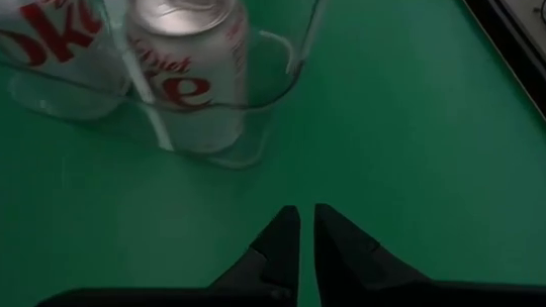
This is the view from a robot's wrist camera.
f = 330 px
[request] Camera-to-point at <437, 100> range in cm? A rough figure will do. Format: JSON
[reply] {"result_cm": 31}
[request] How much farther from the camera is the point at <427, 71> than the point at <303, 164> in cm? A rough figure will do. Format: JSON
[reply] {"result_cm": 5}
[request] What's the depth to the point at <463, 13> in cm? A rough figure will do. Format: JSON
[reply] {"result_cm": 36}
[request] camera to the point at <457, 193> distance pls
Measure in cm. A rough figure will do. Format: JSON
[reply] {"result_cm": 27}
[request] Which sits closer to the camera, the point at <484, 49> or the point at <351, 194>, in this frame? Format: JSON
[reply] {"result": "point at <351, 194>"}
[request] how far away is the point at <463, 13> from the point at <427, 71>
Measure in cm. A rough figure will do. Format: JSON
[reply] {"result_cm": 10}
